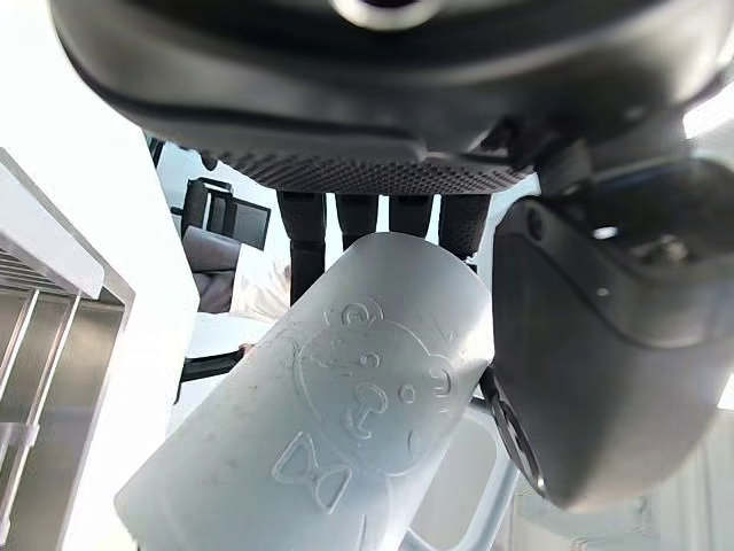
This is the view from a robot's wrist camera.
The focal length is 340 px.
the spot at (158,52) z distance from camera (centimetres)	4
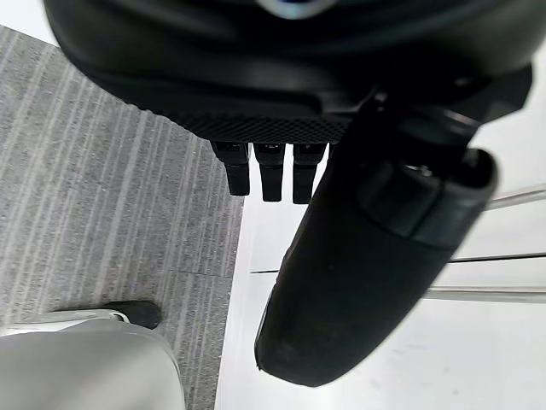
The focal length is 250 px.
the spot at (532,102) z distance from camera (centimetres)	19
